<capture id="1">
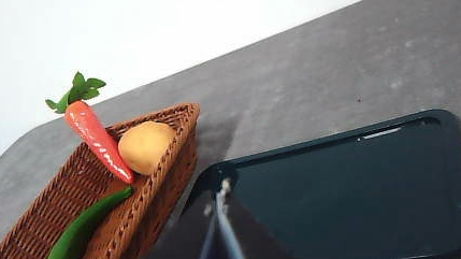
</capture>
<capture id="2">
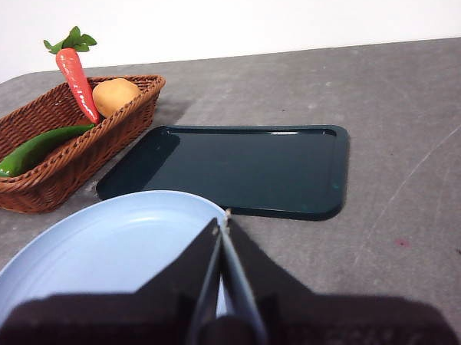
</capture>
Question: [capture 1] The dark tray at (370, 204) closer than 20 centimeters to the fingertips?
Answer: No.

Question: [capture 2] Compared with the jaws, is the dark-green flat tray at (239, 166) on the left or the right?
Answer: In the photo, the dark-green flat tray at (239, 166) is found to the right of the gripper.

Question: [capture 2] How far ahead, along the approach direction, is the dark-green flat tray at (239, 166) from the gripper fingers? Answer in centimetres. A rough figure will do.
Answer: The approach-axis offset between the TCP and the dark-green flat tray at (239, 166) is 26 centimeters.

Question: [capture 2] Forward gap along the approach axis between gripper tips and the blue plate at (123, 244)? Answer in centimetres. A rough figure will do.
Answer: The axial distance from the jaws to the blue plate at (123, 244) is 16 centimeters.

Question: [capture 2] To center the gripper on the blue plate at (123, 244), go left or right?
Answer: Measured against the claw, the blue plate at (123, 244) lies left.

